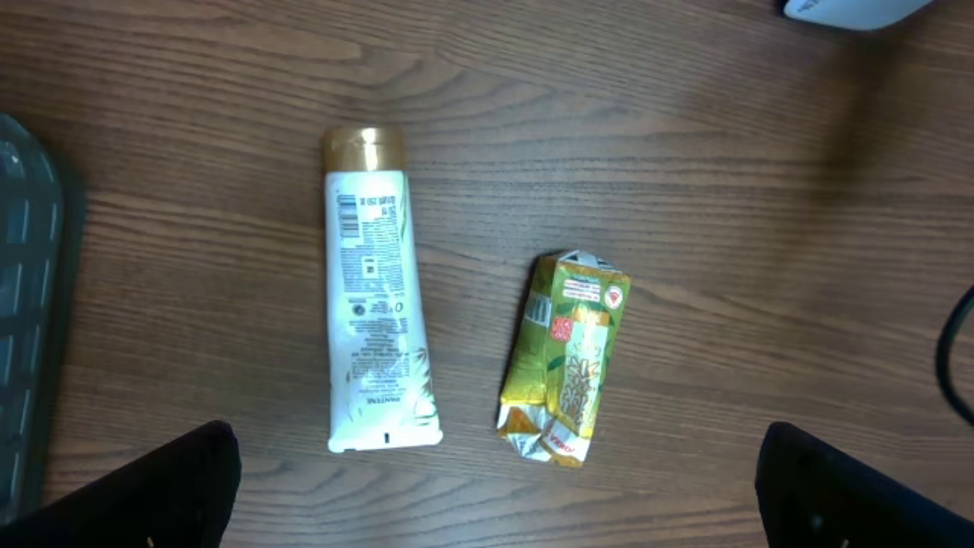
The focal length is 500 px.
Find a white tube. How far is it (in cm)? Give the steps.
Position in the image: (384, 404)
Edge pixels: (368, 128), (386, 446)
Apparent size = sqrt((386 - 368)^2 + (446 - 128)^2) = 319 px
Real size ≈ 20.8 cm
Distance from the camera = focal length * real size / apparent size = 500 * 20.8 / 319 = 32.6 cm
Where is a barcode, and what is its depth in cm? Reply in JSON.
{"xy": [346, 200], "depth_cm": 29.1}
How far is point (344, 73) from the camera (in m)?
0.321
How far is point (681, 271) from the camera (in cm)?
36.9
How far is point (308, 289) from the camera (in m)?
0.330
